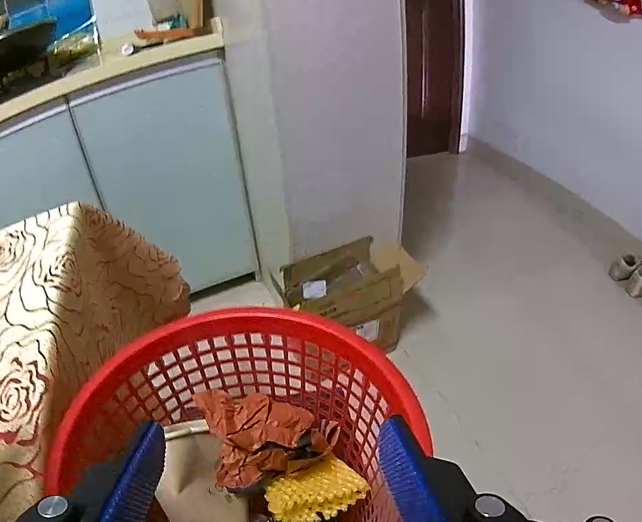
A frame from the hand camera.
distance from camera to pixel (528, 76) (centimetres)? 165.0 centimetres
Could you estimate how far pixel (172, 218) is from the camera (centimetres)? 107.8 centimetres
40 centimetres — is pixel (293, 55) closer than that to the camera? no
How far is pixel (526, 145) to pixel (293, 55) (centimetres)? 154.6 centimetres
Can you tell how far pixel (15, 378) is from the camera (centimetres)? 21.6 centimetres
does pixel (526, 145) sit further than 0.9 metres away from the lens yes
